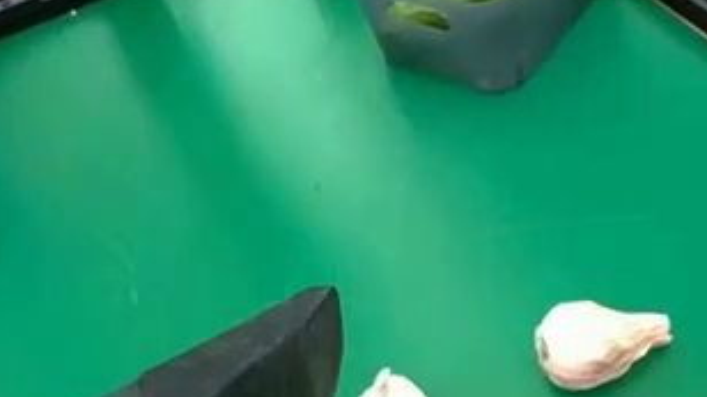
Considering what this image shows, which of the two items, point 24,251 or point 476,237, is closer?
point 476,237

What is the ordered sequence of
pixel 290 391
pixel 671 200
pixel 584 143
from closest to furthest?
pixel 290 391
pixel 671 200
pixel 584 143

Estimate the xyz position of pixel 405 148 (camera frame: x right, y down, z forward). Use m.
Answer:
(0.037, -0.034, 0.510)

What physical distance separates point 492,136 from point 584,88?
7.5 centimetres

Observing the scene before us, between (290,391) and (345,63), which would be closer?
(290,391)

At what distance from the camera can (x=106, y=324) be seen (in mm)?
480

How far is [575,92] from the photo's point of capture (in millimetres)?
500

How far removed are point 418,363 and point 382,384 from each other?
3.6cm

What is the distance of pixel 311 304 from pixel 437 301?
32.8 centimetres

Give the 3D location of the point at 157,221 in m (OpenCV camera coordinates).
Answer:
(-0.125, 0.015, 0.528)

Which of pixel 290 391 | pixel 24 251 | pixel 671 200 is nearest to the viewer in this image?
pixel 290 391

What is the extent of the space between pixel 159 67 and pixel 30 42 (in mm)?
152

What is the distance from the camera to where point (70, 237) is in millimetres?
541

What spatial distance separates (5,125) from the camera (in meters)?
0.65

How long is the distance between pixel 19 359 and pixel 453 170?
28.0 cm

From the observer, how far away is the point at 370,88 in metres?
0.56

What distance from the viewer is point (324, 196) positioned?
0.50 metres

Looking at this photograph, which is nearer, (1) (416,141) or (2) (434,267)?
(2) (434,267)

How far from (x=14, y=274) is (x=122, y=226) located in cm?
7.1

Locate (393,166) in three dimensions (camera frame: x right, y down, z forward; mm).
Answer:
(28, -21, 502)

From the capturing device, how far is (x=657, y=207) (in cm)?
41.7

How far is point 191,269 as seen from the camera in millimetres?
491

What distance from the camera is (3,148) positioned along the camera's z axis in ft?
2.07
